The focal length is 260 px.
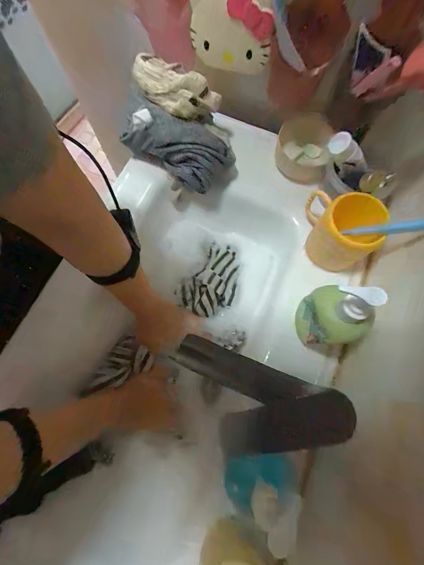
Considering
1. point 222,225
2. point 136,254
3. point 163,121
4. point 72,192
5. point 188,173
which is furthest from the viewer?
point 222,225

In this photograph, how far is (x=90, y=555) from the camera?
0.343m

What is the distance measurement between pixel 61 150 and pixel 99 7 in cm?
35.9

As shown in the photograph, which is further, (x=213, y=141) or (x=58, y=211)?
(x=213, y=141)

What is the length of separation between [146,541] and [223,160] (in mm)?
584

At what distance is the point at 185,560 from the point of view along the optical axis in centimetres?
34.3

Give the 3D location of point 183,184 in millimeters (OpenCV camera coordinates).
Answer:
(-54, -184, 482)

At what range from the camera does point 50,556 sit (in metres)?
0.334

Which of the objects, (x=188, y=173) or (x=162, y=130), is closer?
(x=162, y=130)

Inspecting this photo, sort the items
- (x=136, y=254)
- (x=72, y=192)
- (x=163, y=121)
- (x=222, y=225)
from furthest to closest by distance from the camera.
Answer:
(x=222, y=225) → (x=163, y=121) → (x=136, y=254) → (x=72, y=192)

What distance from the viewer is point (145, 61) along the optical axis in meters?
0.394

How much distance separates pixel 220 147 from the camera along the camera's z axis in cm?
42.3

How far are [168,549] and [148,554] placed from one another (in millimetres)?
26

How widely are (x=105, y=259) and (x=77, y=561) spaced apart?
1.311 feet

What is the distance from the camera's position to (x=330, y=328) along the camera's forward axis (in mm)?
300

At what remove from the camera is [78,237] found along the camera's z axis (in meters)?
0.302

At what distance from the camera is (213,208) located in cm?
50.9

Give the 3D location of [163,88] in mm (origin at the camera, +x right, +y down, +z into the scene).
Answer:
(-77, -304, 400)

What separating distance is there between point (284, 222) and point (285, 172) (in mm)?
96

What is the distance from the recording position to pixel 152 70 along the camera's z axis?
1.296ft

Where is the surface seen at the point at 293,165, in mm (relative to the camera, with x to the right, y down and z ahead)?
(150, -216, 473)

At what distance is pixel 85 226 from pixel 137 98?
272mm

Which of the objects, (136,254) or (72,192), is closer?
(72,192)
